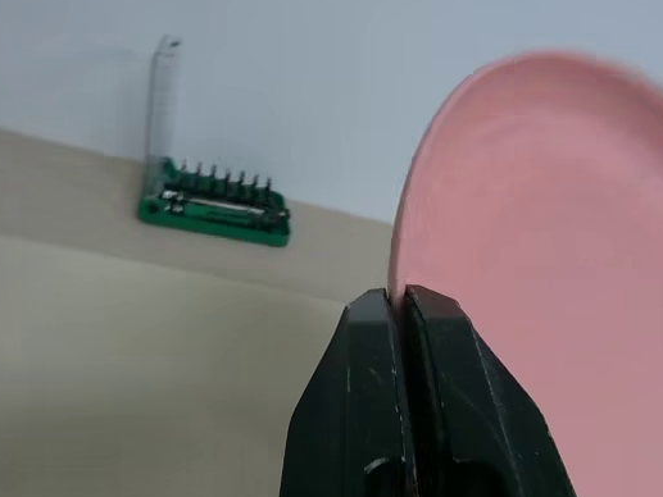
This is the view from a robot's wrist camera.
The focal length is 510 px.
green tool holder position in the image - column 212, row 203
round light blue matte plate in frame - No
